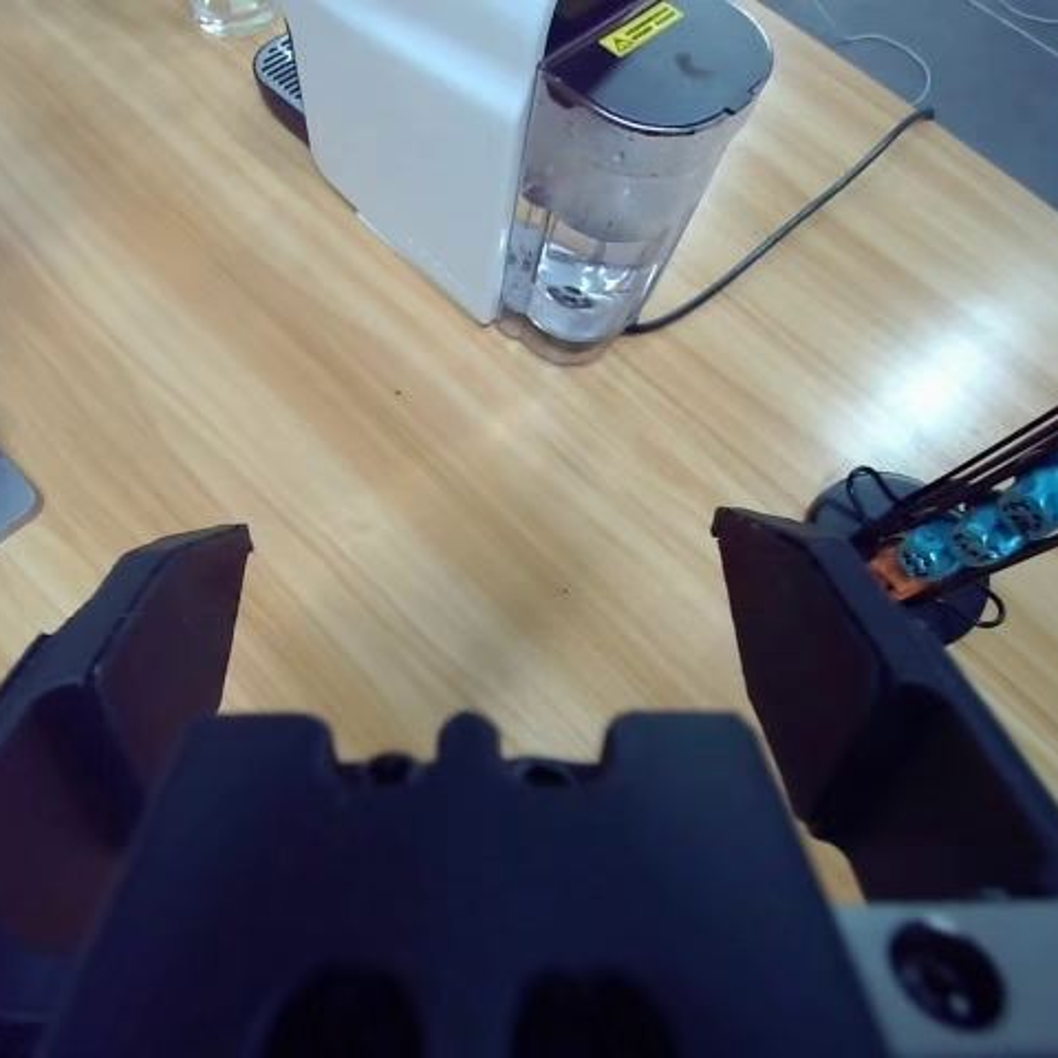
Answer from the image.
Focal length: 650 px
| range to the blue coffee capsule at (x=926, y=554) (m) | 0.323 |
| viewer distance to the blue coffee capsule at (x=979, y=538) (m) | 0.289 |
